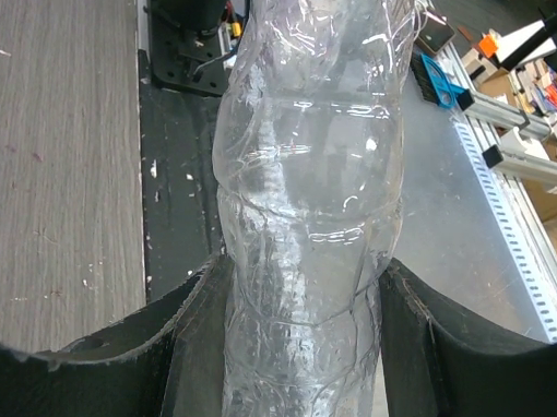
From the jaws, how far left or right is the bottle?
2mm to the right
